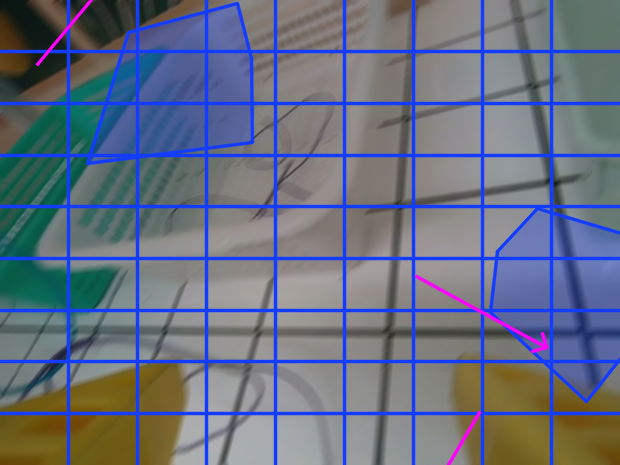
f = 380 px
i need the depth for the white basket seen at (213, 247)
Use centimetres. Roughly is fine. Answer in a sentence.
The camera sees the white basket seen at (213, 247) at a depth of 19 centimetres.

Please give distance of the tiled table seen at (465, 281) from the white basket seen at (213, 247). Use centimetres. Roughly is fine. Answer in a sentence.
Going straight from the tiled table seen at (465, 281) to the white basket seen at (213, 247) covers 15 centimetres.

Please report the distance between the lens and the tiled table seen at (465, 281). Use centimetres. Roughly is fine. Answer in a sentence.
The tiled table seen at (465, 281) is at a depth of 23 centimetres.

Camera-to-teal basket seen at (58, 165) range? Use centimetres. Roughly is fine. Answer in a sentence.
Seen from the camera, the teal basket seen at (58, 165) lies at a depth of 57 centimetres.

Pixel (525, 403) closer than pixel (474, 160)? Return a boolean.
True

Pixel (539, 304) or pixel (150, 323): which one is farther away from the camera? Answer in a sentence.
Comparing how far pixel (539, 304) and pixel (150, 323) are from the camera, the farther is pixel (150, 323).

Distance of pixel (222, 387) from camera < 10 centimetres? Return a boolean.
False

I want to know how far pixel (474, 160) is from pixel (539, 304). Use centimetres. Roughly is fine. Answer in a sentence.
The direct distance between pixel (474, 160) and pixel (539, 304) works out to 12 centimetres.

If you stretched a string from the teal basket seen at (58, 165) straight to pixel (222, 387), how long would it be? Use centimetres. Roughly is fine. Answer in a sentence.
Between the teal basket seen at (58, 165) and pixel (222, 387), the distance is 48 centimetres.

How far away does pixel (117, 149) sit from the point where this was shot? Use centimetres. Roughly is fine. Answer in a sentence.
Seen from the camera, pixel (117, 149) lies at a depth of 35 centimetres.

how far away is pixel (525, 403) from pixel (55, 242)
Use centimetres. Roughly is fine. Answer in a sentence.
Taking depth into account, pixel (55, 242) and pixel (525, 403) are 32 centimetres apart.

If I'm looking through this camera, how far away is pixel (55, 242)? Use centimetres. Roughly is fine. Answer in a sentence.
The camera depth at pixel (55, 242) is 29 centimetres.

